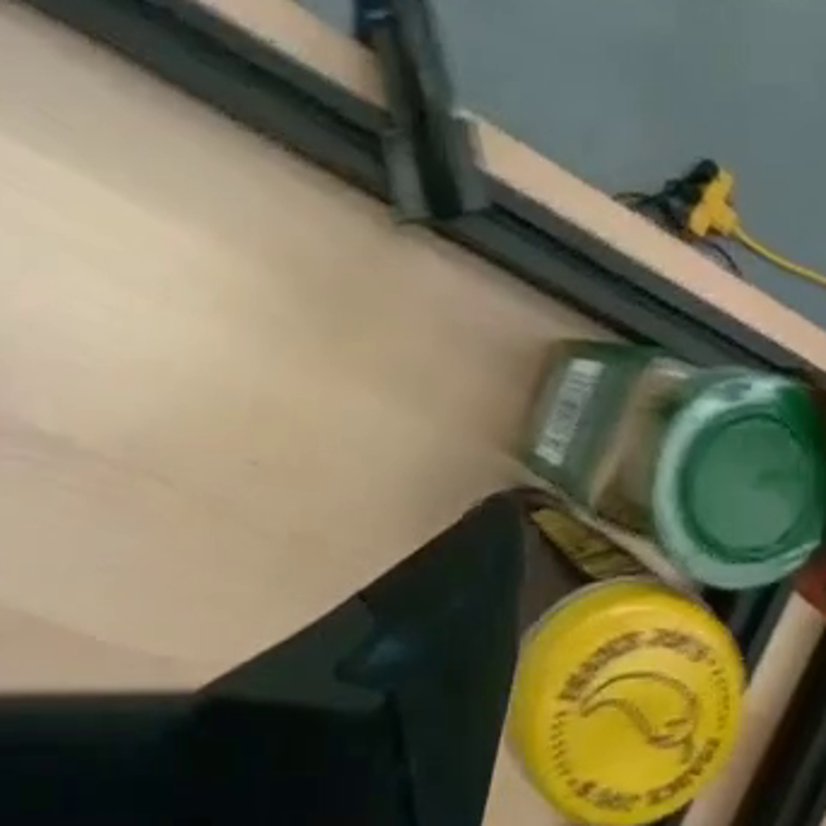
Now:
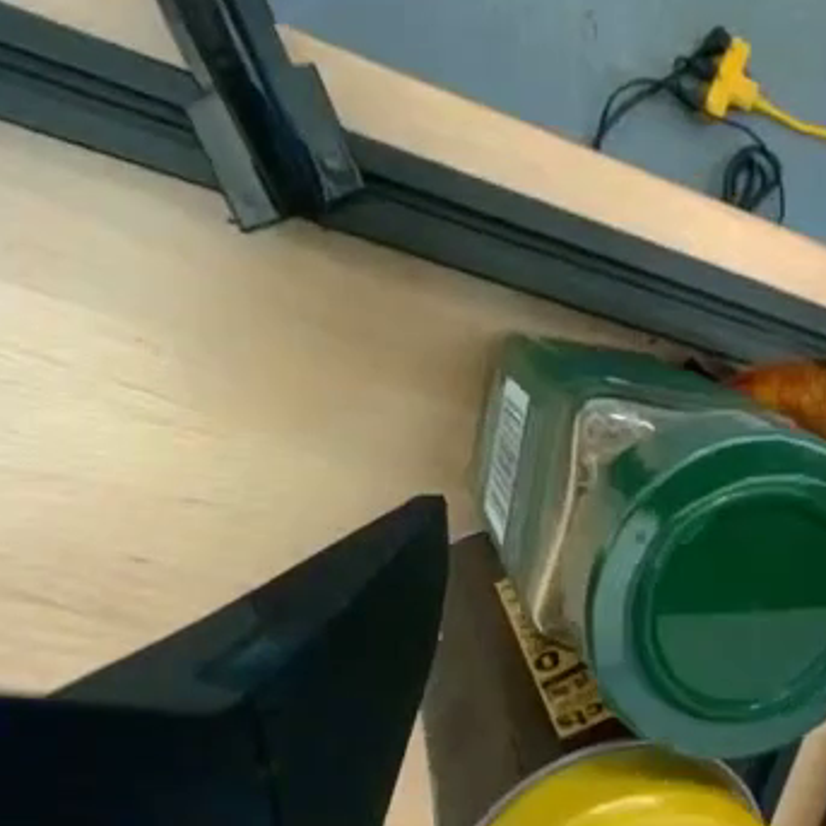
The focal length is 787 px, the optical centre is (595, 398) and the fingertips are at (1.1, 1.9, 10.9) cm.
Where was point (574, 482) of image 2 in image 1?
[636, 408]
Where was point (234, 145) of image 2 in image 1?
[409, 165]
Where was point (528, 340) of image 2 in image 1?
[588, 340]
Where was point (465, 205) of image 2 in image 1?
[556, 238]
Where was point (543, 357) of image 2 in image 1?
[602, 346]
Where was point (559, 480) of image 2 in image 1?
[623, 409]
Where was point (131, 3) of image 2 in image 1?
[346, 59]
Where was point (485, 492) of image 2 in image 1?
[538, 440]
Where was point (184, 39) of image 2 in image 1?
[394, 90]
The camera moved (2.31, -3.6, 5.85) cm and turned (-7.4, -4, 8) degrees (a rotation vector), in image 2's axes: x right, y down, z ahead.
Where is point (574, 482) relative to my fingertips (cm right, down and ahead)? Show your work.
Match in image 1: (636, 408)
Lens distortion: small
With the camera's turn undone = (636, 408) rotated by (7.4, 4, -8) degrees = (686, 296)
Shift in y = 296 - 482 = -186 px
Pixels from centre = 296 - 398 = -102 px
Depth = (focal length * move down - pixels from centre * move ahead) / shift = (787 * (-3.6) - (-102) * 5.85) / (-186) = (-2833.2 - (-596.7)) / (-186) = -2236.5 / (-186) = 12.0 cm
Right of the camera = (x - centre x) * depth / focal length = (574 - 595) * 12.0 / 787 = -0.3 cm
Down from the camera = (y - centre y) * depth / focal length = (482 - 398) * 12.0 / 787 = 1.3 cm
Offset = (right, down, depth) - fingertips = (-0.3, 1.3, 12.0) - (1.1, 1.9, 10.9) = (-1.4, -0.6, 1.1) cm
Would closing now pinch that exact spot? maybe
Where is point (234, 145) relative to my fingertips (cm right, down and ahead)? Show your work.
Match in image 1: (409, 165)
Lens distortion: small
With the camera's turn undone = (409, 165) rotated by (7.4, 4, -8) degrees = (420, 80)
Shift in x = 420 - 234 = 186 px
Pixels from centre = 420 - 595 = -175 px
Depth = (focal length * move right - pixels from centre * move ahead) / shift = (787 * 2.31 - (-175) * 5.85) / 186 = (1817.97 - (-1023.75)) / 186 = 2841.72 / 186 = 15.3 cm
Right of the camera = (x - centre x) * depth / focal length = (234 - 595) * 15.3 / 787 = -7.0 cm
Down from the camera = (y - centre y) * depth / focal length = (145 - 398) * 15.3 / 787 = -4.9 cm
Offset = (right, down, depth) - fingertips = (-7.0, -4.9, 15.3) - (1.1, 1.9, 10.9) = (-8.1, -6.8, 4.4) cm
Would closing now pinch that exact spot? no
